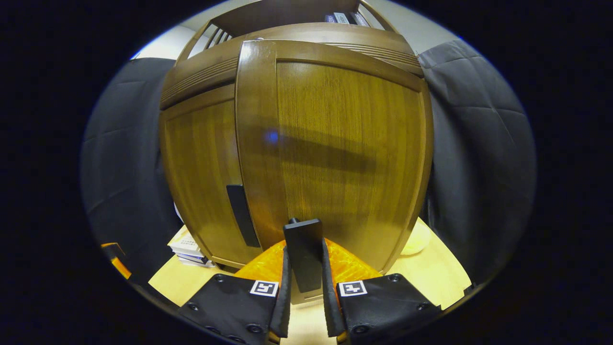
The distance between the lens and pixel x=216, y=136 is 0.219 metres.
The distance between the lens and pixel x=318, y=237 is 0.118 metres.
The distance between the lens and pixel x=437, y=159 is 0.685 metres.
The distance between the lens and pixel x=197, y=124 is 0.212 metres.
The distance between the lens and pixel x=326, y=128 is 0.161 metres.
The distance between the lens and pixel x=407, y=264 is 0.381 metres.
